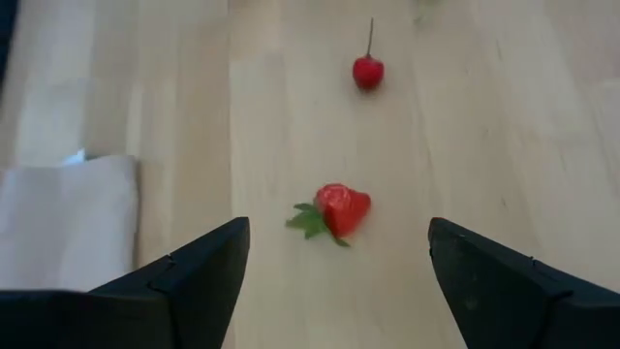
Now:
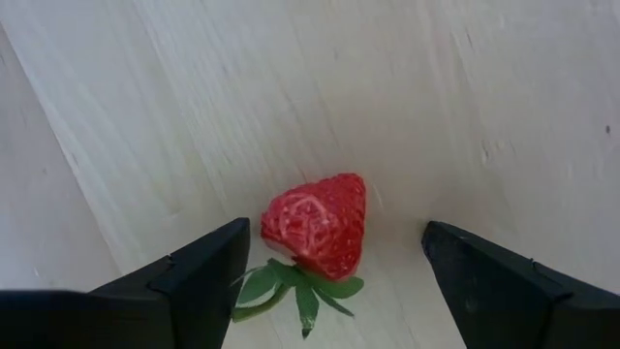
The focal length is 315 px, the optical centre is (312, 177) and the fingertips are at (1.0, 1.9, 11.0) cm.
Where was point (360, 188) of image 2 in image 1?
[371, 199]
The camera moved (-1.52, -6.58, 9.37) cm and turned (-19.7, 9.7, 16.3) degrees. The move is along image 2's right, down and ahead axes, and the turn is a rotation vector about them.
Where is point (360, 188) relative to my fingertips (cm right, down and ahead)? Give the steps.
Match in image 1: (371, 199)
Lens distortion: small
With the camera's turn undone = (371, 199) rotated by (19.7, -9.7, -16.3) degrees = (307, 80)
Shift in y = 80 - 188 = -108 px
Pixels from centre = 80 - 177 = -97 px
Depth = (focal length · move down - pixels from centre · move ahead) / shift = (315 · (-6.58) - (-97) · 9.37) / (-108) = (-2072.7 - (-908.89)) / (-108) = -1163.81 / (-108) = 10.8 cm
Right of the camera = (x - centre x) · depth / focal length = (360 - 312) · 10.8 / 315 = 1.6 cm
Down from the camera = (y - centre y) · depth / focal length = (188 - 177) · 10.8 / 315 = 0.4 cm
From the fingertips = (right, down, depth) - fingertips = (1.6, 0.4, 10.8) - (1.0, 1.9, 11.0) = (0.6, -1.5, -0.2) cm
Is that point where the fingertips would close? maybe
